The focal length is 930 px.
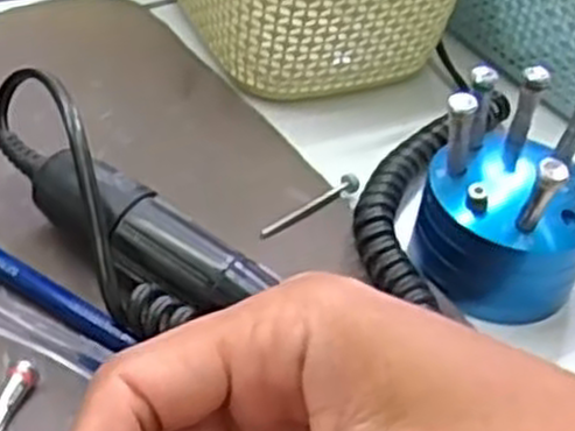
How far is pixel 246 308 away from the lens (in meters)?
0.194

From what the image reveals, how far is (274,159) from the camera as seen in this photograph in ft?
1.193

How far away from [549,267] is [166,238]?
0.414ft

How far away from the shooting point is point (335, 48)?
1.240 ft

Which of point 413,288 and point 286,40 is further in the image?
point 286,40

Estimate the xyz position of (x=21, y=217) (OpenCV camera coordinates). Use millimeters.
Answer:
(-95, 1, 325)

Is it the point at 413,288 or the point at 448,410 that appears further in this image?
the point at 413,288

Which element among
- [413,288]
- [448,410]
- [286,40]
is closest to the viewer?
[448,410]

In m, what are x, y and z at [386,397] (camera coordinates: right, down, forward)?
(0.018, 0.034, 0.178)

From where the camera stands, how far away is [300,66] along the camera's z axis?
1.240ft

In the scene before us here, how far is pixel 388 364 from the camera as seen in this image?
181 mm

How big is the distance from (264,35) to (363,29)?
0.135ft

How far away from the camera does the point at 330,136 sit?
389 millimetres

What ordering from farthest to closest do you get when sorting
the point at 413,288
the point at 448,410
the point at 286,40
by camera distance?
1. the point at 286,40
2. the point at 413,288
3. the point at 448,410

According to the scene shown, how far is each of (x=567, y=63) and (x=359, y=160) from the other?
10.0cm

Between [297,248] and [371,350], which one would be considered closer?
[371,350]

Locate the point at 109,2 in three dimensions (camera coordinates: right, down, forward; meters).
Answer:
(-0.085, -0.102, 0.434)

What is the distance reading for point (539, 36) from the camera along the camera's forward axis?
1.318 feet

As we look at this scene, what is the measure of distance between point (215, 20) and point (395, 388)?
0.250 metres

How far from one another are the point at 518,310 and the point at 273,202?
94mm

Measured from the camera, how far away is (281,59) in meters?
0.374

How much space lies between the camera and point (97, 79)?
38.9 cm
